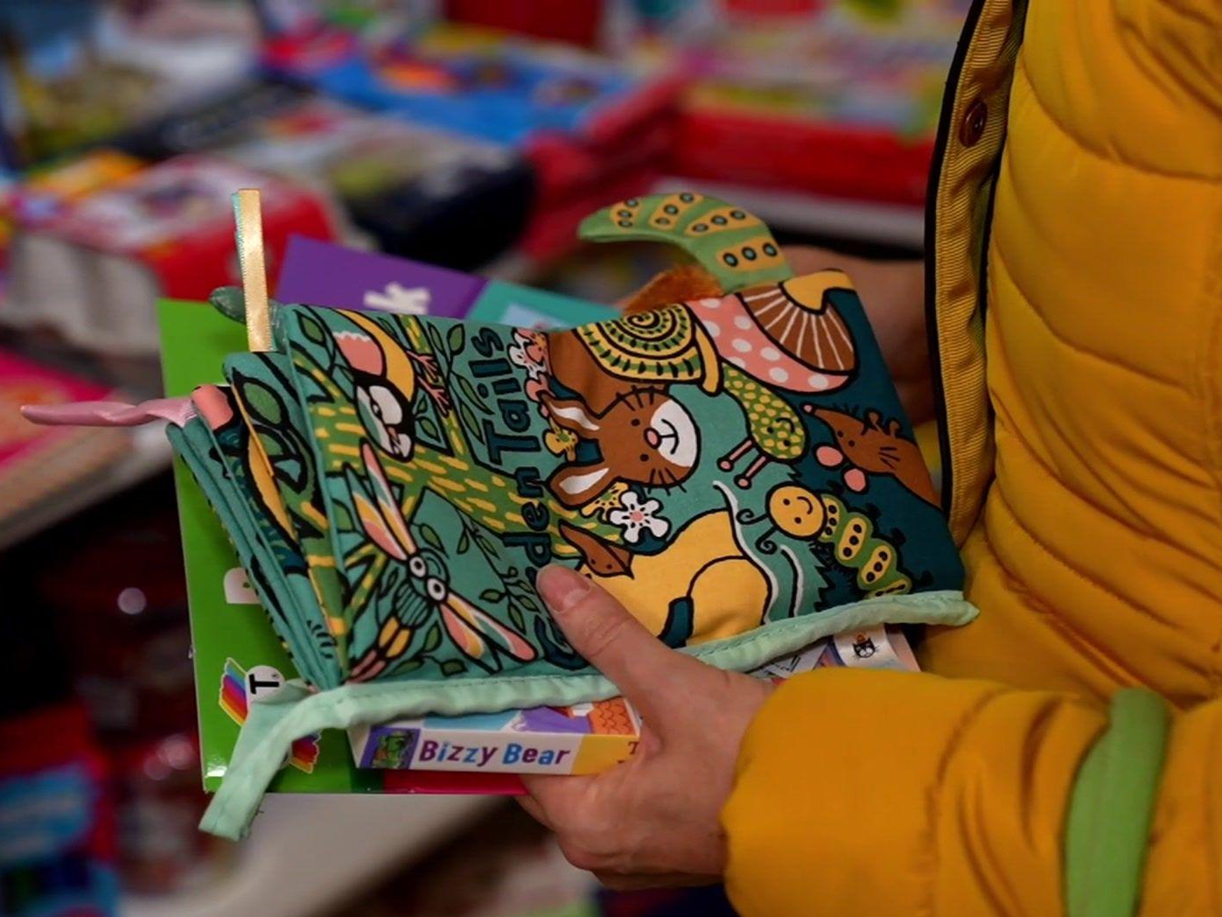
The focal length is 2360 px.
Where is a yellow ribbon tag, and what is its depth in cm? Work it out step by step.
Location: (252, 268)
Edge pixels: (246, 191), (261, 350)
Size in the image = sqrt((261 - 246)^2 + (350 - 191)^2) = 160 px
Physical size ≈ 4.6 cm
Distance from the camera = focal length * physical size / size in the image = 2360 * 4.6 / 160 = 67.8 cm
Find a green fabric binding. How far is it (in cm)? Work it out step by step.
Location: (516, 691)
Edge pixels: (233, 759), (960, 598)
Size in the image = sqrt((960 - 233)^2 + (759 - 598)^2) = 745 px
Physical size ≈ 19.6 cm
Distance from the camera = focal length * physical size / size in the image = 2360 * 19.6 / 745 = 62.1 cm
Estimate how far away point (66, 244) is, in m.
1.008
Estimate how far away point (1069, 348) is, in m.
0.620
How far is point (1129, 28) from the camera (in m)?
0.591
